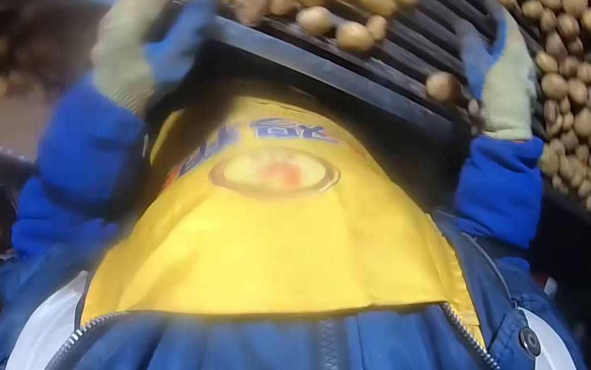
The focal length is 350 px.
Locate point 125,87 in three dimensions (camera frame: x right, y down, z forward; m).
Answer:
(-0.136, -0.076, 0.244)

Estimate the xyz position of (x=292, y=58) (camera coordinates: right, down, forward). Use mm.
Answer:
(-3, -141, 370)

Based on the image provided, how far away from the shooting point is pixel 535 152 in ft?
1.055

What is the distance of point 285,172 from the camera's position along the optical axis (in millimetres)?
223

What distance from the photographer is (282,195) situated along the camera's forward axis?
0.628ft

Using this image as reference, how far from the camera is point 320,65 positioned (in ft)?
1.244

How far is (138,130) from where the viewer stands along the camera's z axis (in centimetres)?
26.5

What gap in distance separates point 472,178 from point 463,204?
33 millimetres

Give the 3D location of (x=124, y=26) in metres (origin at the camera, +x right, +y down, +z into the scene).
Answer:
(-0.128, -0.117, 0.216)

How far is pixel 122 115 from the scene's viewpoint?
0.254 metres

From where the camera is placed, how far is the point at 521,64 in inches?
12.01

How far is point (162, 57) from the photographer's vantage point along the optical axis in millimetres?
240

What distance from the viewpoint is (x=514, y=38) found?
30.8 centimetres
